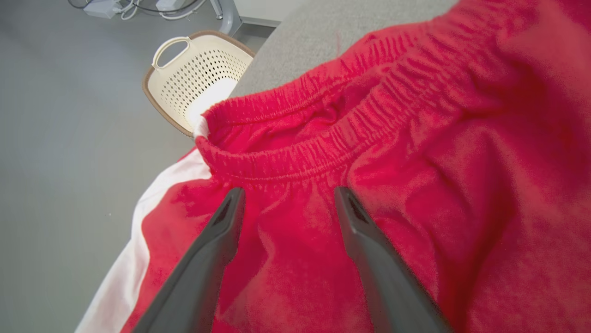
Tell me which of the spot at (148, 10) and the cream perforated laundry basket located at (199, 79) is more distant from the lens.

The spot at (148, 10)

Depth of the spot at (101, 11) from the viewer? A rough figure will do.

104 centimetres

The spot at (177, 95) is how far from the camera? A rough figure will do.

59 centimetres

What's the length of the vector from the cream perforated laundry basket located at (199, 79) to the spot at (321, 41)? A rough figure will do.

51 centimetres

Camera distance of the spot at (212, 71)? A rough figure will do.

61 centimetres

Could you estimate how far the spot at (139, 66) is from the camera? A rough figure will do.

91 centimetres

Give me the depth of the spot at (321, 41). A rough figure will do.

22 centimetres

